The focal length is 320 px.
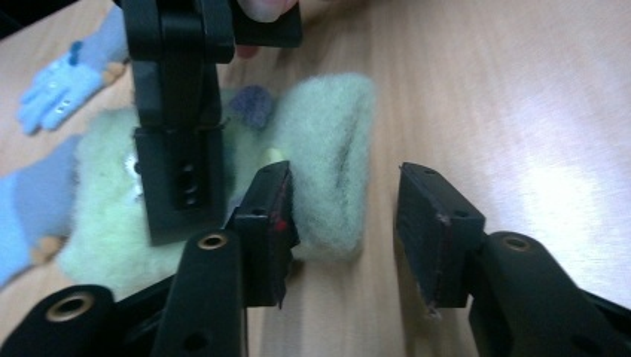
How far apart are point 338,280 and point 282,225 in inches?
1.63

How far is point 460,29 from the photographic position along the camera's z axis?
0.140 meters

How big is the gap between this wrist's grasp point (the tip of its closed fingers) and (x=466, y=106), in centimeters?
6.1

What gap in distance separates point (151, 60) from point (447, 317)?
0.110 metres

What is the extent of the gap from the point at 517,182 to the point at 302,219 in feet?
0.234

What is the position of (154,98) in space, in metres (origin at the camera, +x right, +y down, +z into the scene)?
(-0.047, -0.023, 0.093)

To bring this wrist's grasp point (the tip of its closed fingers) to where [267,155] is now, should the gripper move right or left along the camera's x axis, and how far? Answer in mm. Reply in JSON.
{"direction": "left", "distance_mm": 28}

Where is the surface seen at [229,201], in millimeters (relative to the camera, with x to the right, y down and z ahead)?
(-32, 8, 120)

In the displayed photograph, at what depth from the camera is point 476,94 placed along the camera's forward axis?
12.4 cm

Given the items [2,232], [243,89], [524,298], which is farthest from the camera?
[2,232]

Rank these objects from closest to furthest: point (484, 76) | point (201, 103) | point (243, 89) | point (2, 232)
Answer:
1. point (201, 103)
2. point (484, 76)
3. point (243, 89)
4. point (2, 232)

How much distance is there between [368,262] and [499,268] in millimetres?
56

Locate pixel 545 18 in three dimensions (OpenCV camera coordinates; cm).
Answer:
(9.1, -6.3, 12.6)

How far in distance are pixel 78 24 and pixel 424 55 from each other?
1.146 ft

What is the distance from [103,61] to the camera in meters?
0.235

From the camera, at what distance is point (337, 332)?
0.353 ft

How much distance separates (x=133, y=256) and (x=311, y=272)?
2.58 inches

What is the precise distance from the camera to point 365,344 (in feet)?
0.337

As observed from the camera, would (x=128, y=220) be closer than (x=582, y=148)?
No

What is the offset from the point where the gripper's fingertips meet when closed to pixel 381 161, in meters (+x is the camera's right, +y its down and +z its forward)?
(0.017, -0.014, 0.014)

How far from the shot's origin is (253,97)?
0.155m

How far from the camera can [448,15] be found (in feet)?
0.477

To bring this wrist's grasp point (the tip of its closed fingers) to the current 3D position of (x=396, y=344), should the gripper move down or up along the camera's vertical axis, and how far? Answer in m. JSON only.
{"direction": "down", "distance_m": 0.044}

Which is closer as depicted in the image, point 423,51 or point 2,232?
point 423,51

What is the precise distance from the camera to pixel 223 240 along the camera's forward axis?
0.233ft

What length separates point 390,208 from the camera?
11.5 centimetres

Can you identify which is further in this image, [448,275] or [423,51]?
[423,51]
